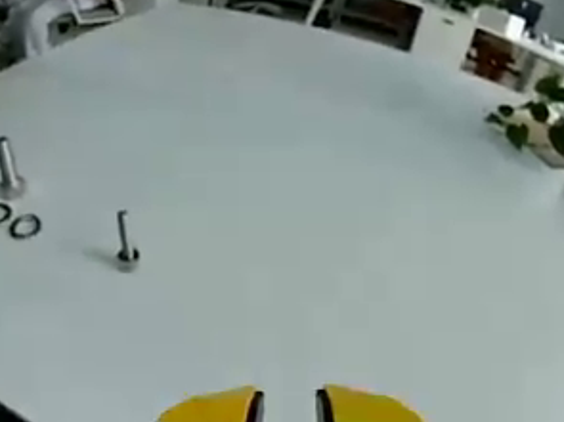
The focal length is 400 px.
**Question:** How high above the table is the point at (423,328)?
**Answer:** 0.0 cm.

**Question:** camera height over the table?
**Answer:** 27.0 cm.

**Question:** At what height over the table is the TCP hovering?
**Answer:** 14.9 cm.

